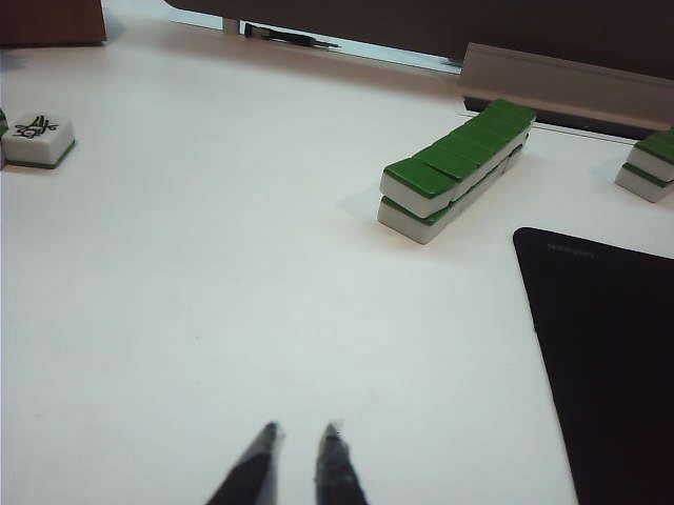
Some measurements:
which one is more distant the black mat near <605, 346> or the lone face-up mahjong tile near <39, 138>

the lone face-up mahjong tile

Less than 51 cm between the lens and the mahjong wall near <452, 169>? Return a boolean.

true

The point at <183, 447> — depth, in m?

0.208 m

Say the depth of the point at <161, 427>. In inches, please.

8.4 in

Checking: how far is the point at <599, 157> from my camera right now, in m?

0.540 m

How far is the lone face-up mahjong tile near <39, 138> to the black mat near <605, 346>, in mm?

405 mm

